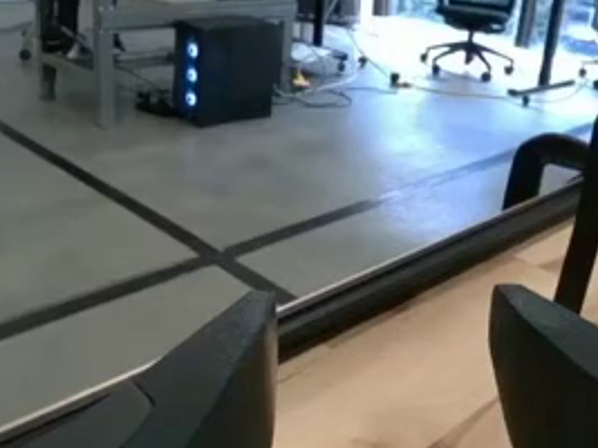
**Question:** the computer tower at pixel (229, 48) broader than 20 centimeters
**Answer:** yes

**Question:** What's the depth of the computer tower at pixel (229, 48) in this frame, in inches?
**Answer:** 132.4 inches from the camera.

